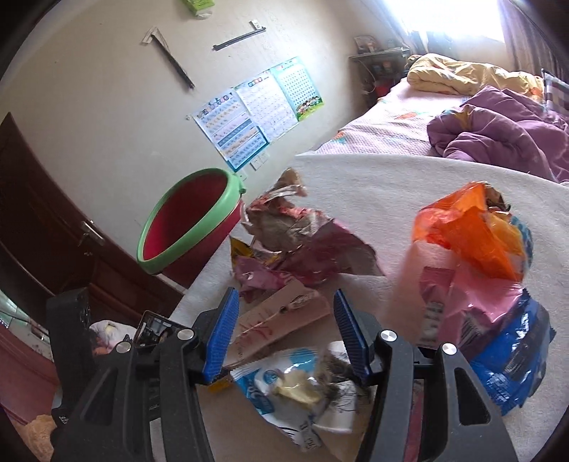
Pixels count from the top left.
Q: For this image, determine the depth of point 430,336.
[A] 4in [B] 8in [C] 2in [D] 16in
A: [A]
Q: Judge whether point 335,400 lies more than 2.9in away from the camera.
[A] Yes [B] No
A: [A]
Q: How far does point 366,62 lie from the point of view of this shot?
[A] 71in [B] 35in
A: [A]
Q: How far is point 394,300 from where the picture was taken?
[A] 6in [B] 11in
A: [A]
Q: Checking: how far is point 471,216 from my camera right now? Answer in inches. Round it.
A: 4in
